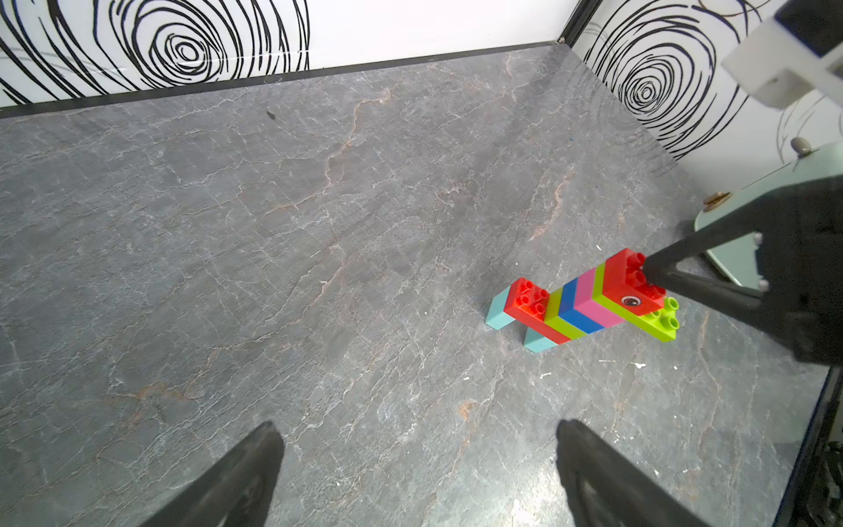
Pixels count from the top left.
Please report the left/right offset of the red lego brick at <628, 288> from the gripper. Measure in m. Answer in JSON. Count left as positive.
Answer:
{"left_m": -0.144}
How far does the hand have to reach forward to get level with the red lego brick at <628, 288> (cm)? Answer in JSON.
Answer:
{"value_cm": 11.1}
